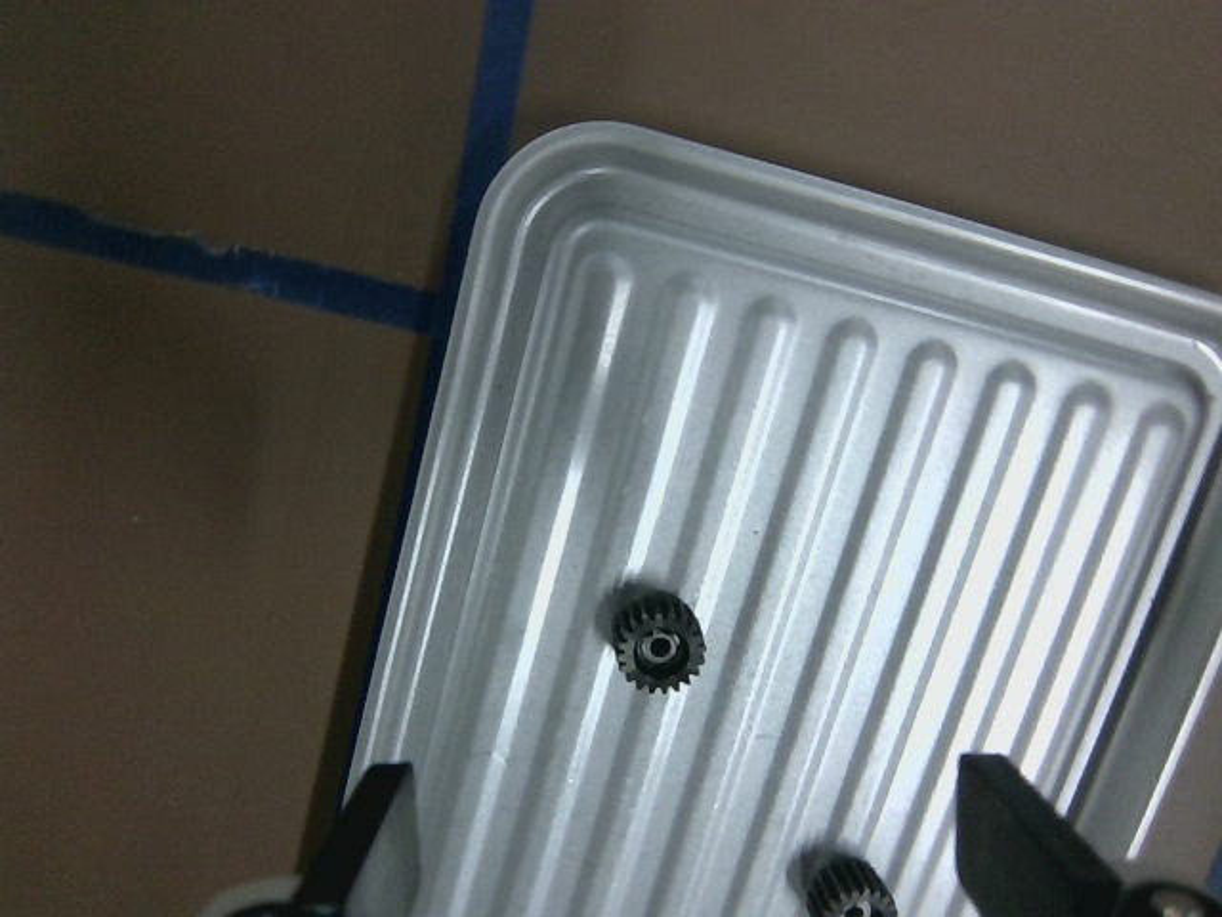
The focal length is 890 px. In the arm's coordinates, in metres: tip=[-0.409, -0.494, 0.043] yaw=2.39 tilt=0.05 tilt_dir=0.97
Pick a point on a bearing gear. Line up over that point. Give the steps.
Bearing gear: at (659, 639)
Spot straight below the gripper: (663, 669)
Gap right in the picture ≈ -0.001 m
Gap up in the picture ≈ 0.007 m
Picture right, in the arm's axes = (cos(yaw), sin(yaw)) = (cos(2.39), sin(2.39)) = (-0.731, 0.683)
Picture up, in the arm's axes = (-sin(yaw), cos(yaw)) = (-0.683, -0.731)
Move = gap right × picture right + gap up × picture up = -0.001 × (-0.731, 0.683) + 0.007 × (-0.683, -0.731) = (-0.004, -0.006) m
Target = tip + move = (-0.409, -0.494) + (-0.004, -0.006) = (-0.413, -0.500) m
Distance to move = √((-0.004)² + (-0.006)²) = 0.007 m
Lined up before moving (within 0.02 m)? 0.007 < 0.02, so yes
